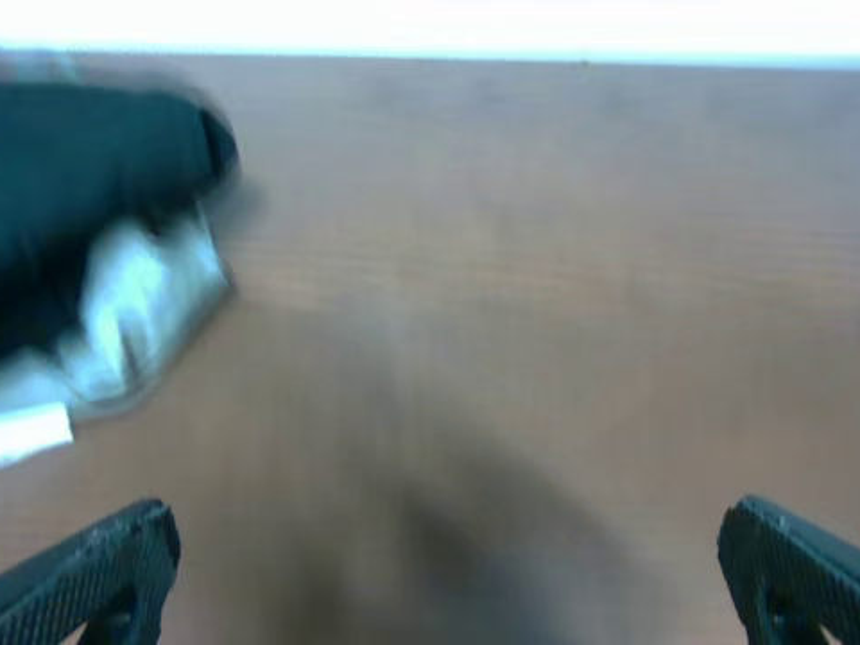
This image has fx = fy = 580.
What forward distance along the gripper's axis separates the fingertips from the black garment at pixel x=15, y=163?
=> 14.2 centimeters.
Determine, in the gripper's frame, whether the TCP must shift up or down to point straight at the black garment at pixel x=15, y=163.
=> Up.
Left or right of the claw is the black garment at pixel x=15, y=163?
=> Left.
